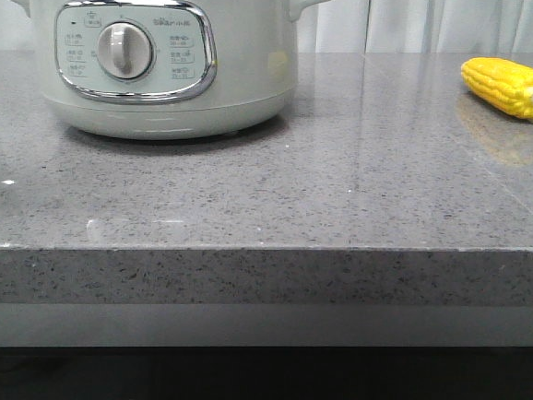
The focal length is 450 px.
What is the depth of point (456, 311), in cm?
29.2
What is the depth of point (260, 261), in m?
0.25
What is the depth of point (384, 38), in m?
0.82
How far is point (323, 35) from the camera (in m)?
0.82
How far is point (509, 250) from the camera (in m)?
0.25
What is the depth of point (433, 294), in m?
0.26
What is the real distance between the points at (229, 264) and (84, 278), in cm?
8.4
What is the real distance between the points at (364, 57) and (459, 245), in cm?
64.1
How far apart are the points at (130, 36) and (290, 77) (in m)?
0.15
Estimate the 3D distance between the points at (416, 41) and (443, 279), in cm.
67.9
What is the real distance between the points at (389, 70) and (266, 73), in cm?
53.6
